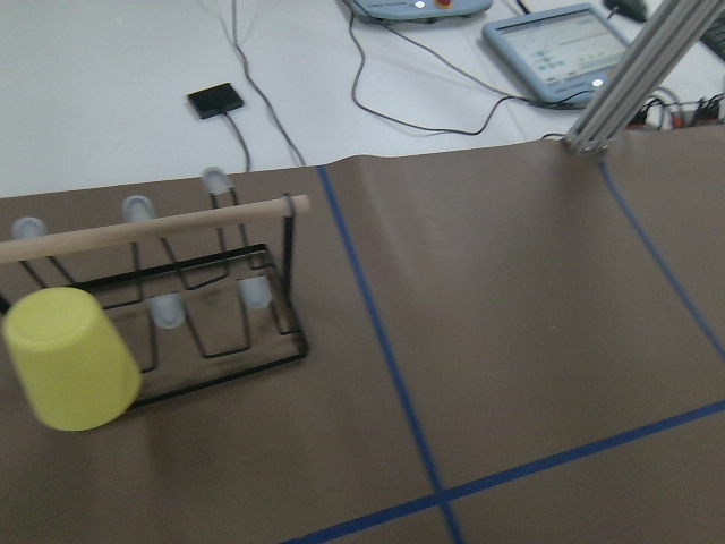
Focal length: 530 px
The pale yellow cup at <76, 368> lands on which side, right or left, if the image is flipped top-to-bottom?
(A) right (B) left
-> (B) left
Is a small rightward camera yaw a good way to centre the pale yellow cup at <76, 368>?
(A) yes (B) no
-> (B) no
